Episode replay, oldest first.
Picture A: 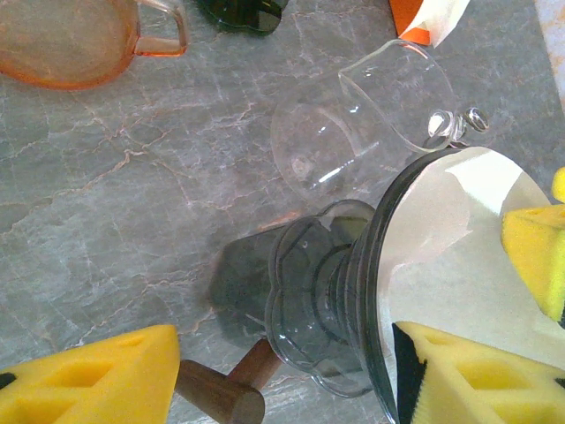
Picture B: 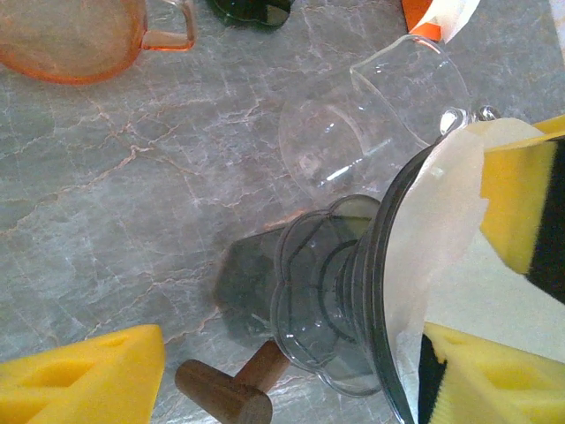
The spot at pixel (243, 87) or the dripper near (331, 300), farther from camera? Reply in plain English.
The spot at pixel (243, 87) is the more distant one.
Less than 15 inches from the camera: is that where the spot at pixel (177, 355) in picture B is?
Yes
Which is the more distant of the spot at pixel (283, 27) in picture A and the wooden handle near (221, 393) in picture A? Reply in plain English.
My answer is the spot at pixel (283, 27) in picture A.
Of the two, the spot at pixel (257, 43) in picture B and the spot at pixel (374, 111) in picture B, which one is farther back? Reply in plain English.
The spot at pixel (374, 111) in picture B is farther.
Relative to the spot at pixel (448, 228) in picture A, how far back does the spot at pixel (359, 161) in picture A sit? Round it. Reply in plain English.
About 8 inches further away.
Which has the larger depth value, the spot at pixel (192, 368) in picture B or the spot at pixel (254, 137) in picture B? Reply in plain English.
That would be the spot at pixel (254, 137) in picture B.
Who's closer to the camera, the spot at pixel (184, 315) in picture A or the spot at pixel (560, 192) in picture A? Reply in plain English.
The spot at pixel (560, 192) in picture A is closest.
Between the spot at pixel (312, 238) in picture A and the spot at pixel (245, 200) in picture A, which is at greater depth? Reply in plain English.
The spot at pixel (245, 200) in picture A, it's more distant.
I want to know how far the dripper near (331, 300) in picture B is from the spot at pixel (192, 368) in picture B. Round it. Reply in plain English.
roughly 4 inches
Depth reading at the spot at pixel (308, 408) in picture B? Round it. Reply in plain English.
I'd estimate 10 inches.
